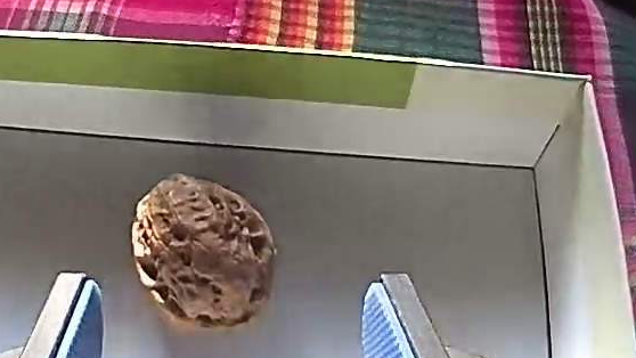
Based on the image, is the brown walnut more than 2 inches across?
no

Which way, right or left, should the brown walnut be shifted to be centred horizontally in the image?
right

